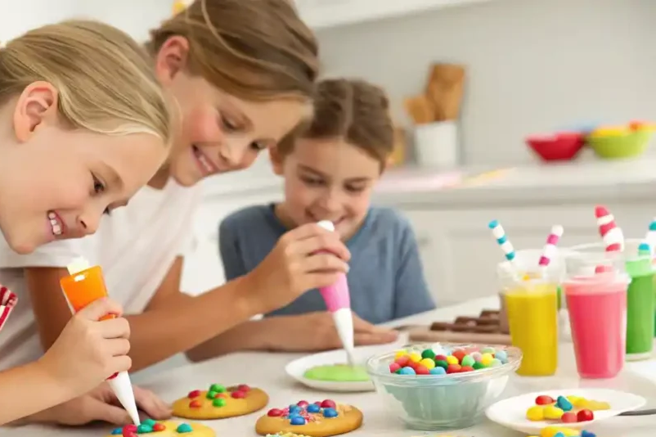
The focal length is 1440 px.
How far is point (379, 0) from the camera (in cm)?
364.0
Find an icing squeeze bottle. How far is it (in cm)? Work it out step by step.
Position in the image: (85, 295)
Opposite edges: (74, 259), (137, 425)
Apparent size = sqrt((137 - 74)^2 + (425 - 259)^2) = 178 px
Real size ≈ 17.8 cm
Distance = focal length * real size / apparent size = 1440 * 17.8 / 178 = 144.0 cm
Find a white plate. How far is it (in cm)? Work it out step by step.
Position in the image: (524, 402)
Opposite edges: (487, 416), (645, 399)
Apparent size = sqrt((645 - 487)^2 + (416 - 399)^2) = 159 px
Real size ≈ 15.7 cm
Distance = focal length * real size / apparent size = 1440 * 15.7 / 159 = 142.2 cm
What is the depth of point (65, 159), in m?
1.475
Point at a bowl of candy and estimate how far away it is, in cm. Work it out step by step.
Position in the image: (442, 382)
Opposite edges: (377, 389), (518, 367)
Apparent size = sqrt((518 - 377)^2 + (389 - 367)^2) = 143 px
Real size ≈ 14.3 cm
Distance = focal length * real size / apparent size = 1440 * 14.3 / 143 = 144.0 cm
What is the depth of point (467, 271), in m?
3.270
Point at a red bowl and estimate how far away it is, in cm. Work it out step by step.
Position in the image: (556, 146)
Opposite edges: (528, 146), (585, 143)
Apparent size = sqrt((585 - 528)^2 + (146 - 143)^2) = 57 px
Real size ≈ 13.3 cm
Distance = focal length * real size / apparent size = 1440 * 13.3 / 57 = 336.0 cm
